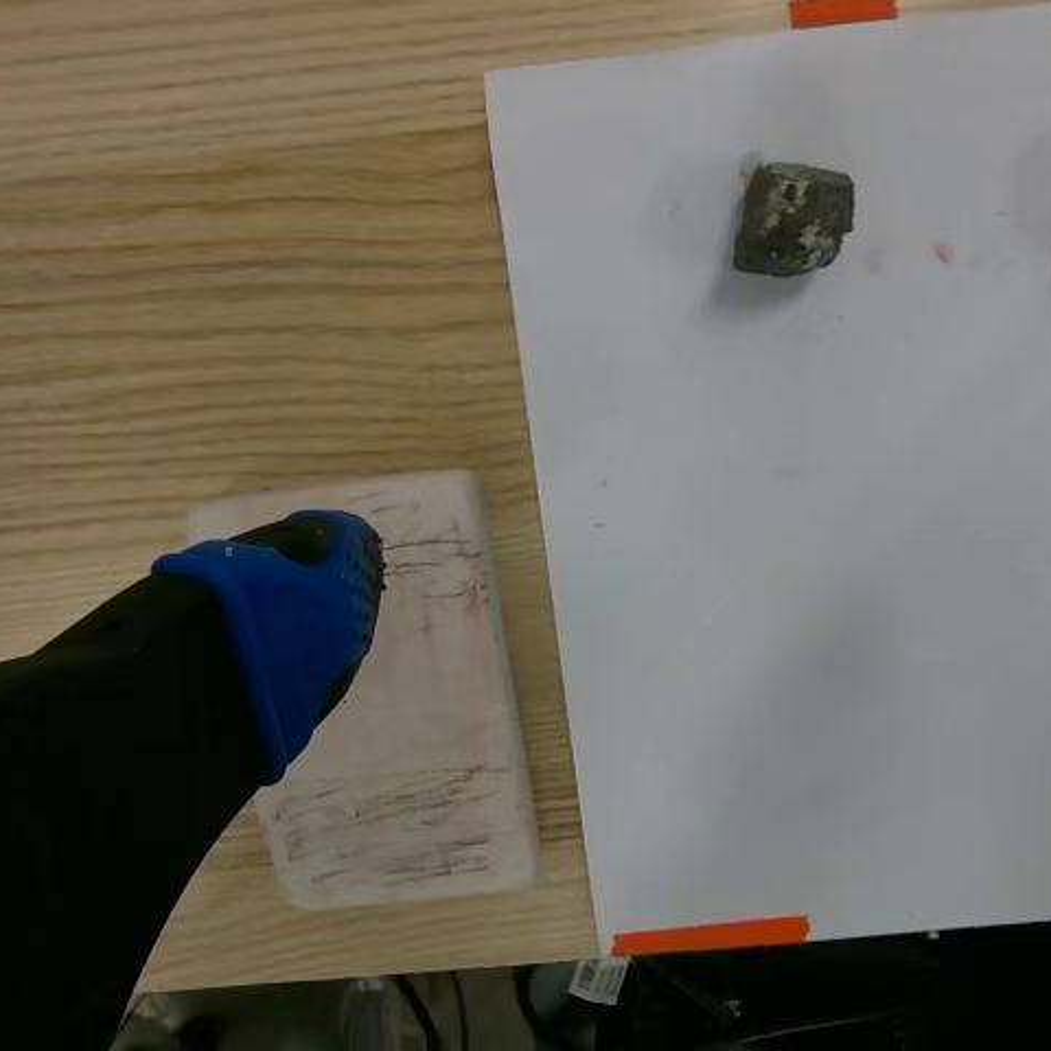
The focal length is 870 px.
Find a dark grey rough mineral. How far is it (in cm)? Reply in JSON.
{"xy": [795, 213], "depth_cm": 15.5}
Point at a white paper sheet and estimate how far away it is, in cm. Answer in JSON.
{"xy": [830, 487], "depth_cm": 19.1}
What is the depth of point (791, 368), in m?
0.183
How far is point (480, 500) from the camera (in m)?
0.185
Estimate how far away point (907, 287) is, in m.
0.179
